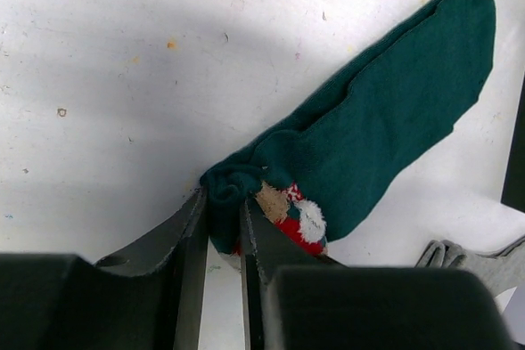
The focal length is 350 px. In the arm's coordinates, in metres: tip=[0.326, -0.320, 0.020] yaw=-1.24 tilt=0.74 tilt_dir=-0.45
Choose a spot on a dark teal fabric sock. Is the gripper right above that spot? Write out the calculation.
Dark teal fabric sock: pixel (397, 100)
Going straight down, the gripper lands at: (224, 197)
Offset right in the image ≈ 0.108 m
Offset up in the image ≈ 0.031 m
Image right, in the arm's axes = (cos(yaw), sin(yaw)) = (cos(-1.24), sin(-1.24)) = (0.325, -0.946)
Image up, in the arm's axes = (-sin(yaw), cos(yaw)) = (0.946, 0.325)
Move = offset right × image right + offset up × image up = 0.108 × (0.325, -0.946) + 0.031 × (0.946, 0.325) = (0.064, -0.092) m
Goal = tip + move = (0.326, -0.320) + (0.064, -0.092) = (0.390, -0.412) m
Length of the move = √(0.064² + (-0.092)²) = 0.112 m
Lined up (within 0.02 m)? 0.112 ≥ 0.02, so no
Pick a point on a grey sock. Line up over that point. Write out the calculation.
Grey sock: pixel (500, 270)
Going straight down, the gripper lands at: (224, 197)
Offset right in the image ≈ 0.343 m
Offset up in the image ≈ -0.183 m
Image right, in the arm's axes = (cos(yaw), sin(yaw)) = (cos(-1.24), sin(-1.24)) = (0.325, -0.946)
Image up, in the arm's axes = (-sin(yaw), cos(yaw)) = (0.946, 0.325)
Move = offset right × image right + offset up × image up = 0.343 × (0.325, -0.946) + (-0.183) × (0.946, 0.325) = (-0.062, -0.384) m
Goal = tip + move = (0.326, -0.320) + (-0.062, -0.384) = (0.264, -0.704) m
Length of the move = √((-0.062)² + (-0.384)²) = 0.389 m
Lined up before moving (within 0.02 m)? 0.389 ≥ 0.02, so no
